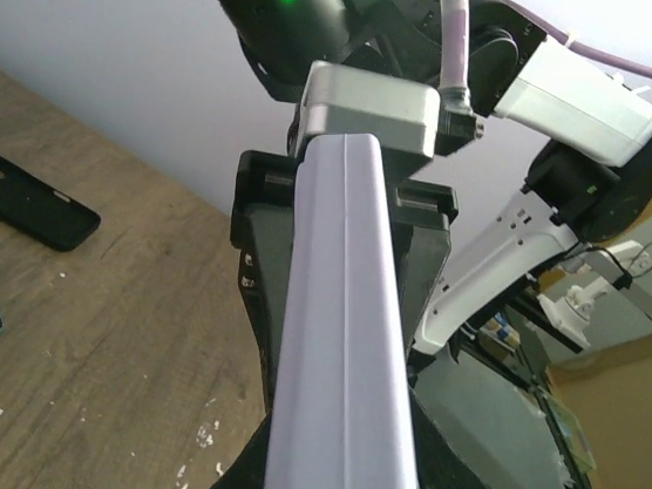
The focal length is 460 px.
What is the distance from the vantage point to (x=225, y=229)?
72.0 cm

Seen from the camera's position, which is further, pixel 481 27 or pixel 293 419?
pixel 481 27

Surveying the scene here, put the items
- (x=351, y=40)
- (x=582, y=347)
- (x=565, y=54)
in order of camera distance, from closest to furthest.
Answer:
(x=351, y=40) → (x=565, y=54) → (x=582, y=347)

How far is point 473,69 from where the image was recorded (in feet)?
0.79

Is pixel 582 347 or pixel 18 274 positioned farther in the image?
pixel 582 347

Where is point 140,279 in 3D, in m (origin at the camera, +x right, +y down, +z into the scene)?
(-0.214, 0.040, 0.537)

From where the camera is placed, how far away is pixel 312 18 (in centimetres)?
21.1

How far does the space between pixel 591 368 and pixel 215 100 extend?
357.0 centimetres

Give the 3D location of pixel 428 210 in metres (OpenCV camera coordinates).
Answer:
(0.047, -0.016, 0.208)

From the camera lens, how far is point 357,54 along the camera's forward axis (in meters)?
0.23

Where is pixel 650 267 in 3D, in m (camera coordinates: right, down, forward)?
(0.582, 0.042, 0.793)

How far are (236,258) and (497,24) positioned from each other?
1.675ft

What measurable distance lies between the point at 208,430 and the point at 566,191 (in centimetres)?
40.8

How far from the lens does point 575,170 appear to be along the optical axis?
41.0 centimetres

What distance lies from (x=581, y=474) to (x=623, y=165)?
28.11 inches

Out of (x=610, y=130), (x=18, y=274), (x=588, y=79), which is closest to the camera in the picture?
(x=588, y=79)

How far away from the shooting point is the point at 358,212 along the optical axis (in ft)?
0.29

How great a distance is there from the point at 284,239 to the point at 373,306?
11.5 cm

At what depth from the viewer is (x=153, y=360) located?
467mm

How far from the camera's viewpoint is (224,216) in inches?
29.38

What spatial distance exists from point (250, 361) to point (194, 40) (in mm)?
475

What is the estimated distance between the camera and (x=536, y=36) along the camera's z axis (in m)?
0.26

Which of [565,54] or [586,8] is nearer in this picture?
[565,54]
